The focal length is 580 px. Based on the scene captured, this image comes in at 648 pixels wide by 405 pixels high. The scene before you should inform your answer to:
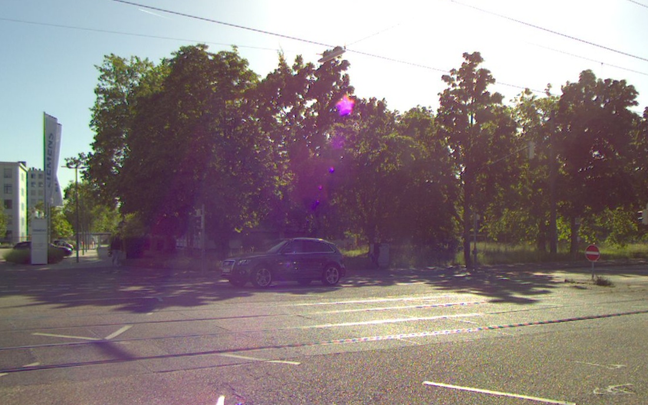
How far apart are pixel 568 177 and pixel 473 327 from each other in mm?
40269

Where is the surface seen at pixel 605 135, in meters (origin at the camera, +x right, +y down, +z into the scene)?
(20.62, -4.67, 43.83)

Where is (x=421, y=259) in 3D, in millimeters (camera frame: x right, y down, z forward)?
(6013, 3396, 36070)

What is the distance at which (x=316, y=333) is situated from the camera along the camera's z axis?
28.2ft

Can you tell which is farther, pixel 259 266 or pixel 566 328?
pixel 259 266

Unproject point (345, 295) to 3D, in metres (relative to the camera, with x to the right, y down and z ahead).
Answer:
(0.51, 2.21, 14.29)

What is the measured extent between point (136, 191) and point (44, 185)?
43.9 ft

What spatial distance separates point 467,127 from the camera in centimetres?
4038

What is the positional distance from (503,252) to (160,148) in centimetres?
2454

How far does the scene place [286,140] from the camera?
31.8m

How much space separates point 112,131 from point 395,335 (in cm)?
4102

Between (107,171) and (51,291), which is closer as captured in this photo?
(51,291)

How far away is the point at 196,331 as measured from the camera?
28.4ft

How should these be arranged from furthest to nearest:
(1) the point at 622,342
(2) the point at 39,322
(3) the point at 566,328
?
(3) the point at 566,328 → (2) the point at 39,322 → (1) the point at 622,342

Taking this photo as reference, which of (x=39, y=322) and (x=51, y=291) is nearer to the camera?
(x=39, y=322)

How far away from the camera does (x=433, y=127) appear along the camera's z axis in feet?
126

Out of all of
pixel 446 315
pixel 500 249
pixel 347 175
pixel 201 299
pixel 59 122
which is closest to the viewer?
pixel 446 315

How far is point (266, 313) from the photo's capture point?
10742 mm

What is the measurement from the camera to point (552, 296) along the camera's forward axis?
14650 mm

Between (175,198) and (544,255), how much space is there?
85.6 ft

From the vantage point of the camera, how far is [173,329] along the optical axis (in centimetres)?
888

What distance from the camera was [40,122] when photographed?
39642 mm

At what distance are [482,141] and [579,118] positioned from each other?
1117 centimetres
